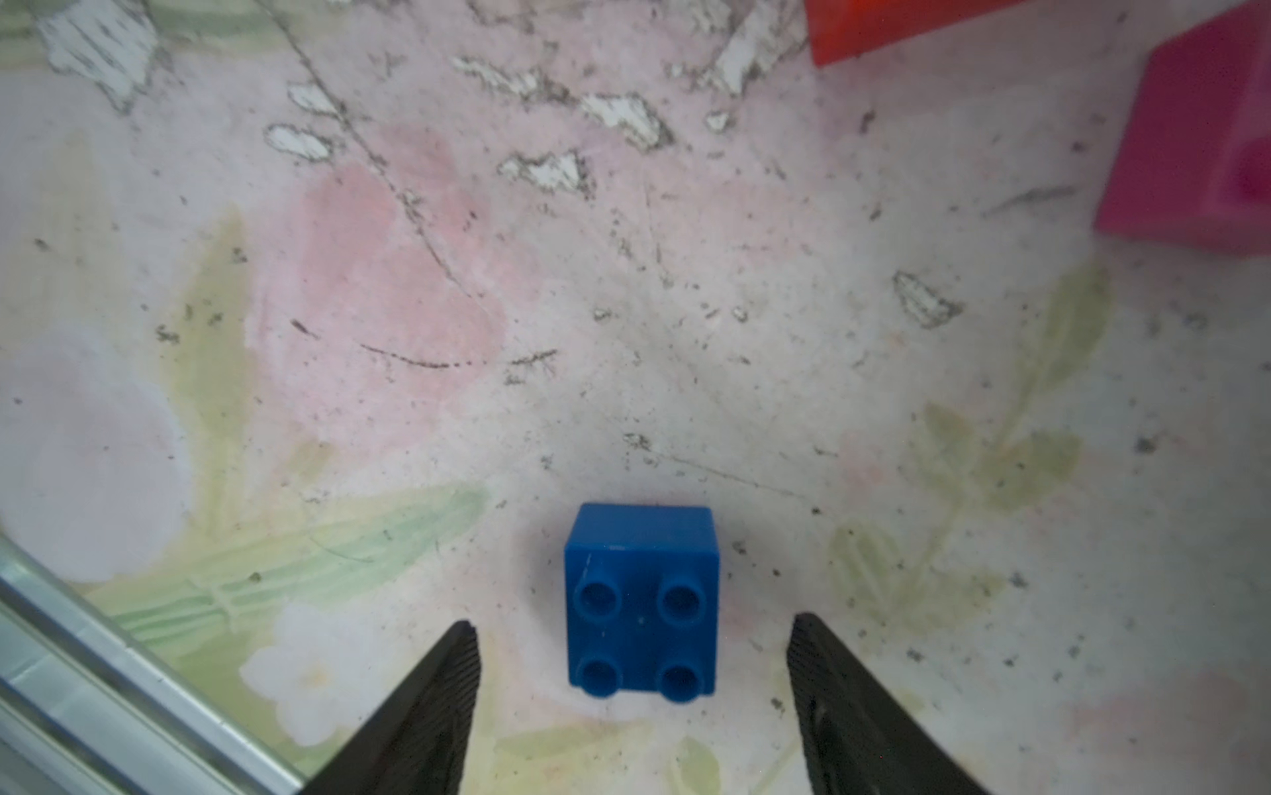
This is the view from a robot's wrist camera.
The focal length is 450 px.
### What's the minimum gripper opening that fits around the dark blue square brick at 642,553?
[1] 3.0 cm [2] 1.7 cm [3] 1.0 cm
[1]

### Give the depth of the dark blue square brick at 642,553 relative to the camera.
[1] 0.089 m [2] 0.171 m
[1]

